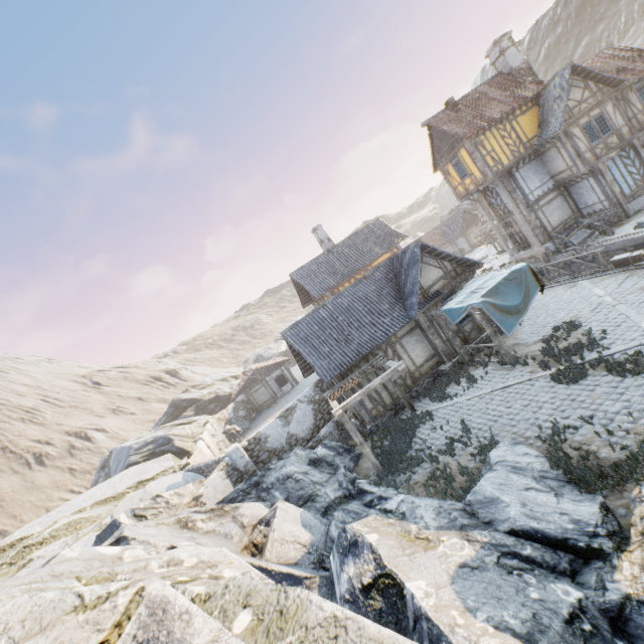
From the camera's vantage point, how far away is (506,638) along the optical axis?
406cm

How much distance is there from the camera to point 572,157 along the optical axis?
66.6ft

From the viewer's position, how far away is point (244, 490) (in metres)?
12.8

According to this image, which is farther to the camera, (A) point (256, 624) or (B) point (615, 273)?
(B) point (615, 273)

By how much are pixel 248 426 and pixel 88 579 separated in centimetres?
3026

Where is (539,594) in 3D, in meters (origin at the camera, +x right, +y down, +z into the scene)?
(3.35, 4.18, 4.95)

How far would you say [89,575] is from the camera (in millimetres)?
5062

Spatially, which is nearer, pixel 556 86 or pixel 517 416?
pixel 517 416

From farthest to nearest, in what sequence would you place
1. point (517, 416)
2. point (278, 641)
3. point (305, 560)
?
point (517, 416) → point (305, 560) → point (278, 641)

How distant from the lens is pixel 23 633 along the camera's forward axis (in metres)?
3.21

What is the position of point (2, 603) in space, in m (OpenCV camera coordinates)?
(-3.40, 3.00, 3.43)

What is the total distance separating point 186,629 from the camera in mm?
3373

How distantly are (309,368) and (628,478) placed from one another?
47.5ft

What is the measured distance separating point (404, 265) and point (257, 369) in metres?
24.6

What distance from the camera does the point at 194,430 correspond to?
101 feet

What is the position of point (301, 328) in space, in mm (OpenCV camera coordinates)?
(-1076, 341, 16797)

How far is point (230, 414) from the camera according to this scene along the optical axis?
34094mm

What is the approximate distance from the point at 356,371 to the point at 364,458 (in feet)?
12.1

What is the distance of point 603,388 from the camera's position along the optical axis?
921cm

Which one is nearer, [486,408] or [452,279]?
[486,408]

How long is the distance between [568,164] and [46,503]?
212 feet

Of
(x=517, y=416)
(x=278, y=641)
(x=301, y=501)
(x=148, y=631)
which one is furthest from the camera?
(x=301, y=501)

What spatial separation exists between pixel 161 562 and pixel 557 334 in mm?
15111
